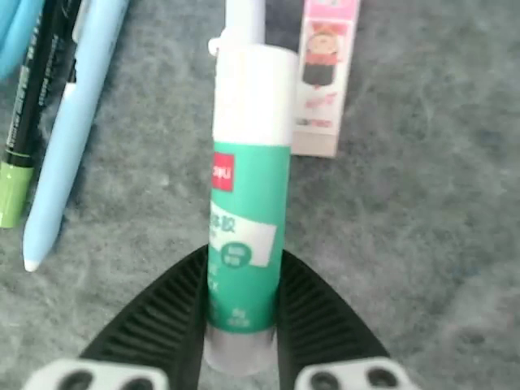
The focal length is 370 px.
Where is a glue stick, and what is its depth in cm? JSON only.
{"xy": [249, 188], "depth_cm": 9.8}
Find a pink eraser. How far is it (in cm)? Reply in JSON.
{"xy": [322, 76], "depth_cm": 11.8}
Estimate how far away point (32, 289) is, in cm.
15.5
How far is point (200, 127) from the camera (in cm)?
13.8
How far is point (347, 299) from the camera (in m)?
0.148
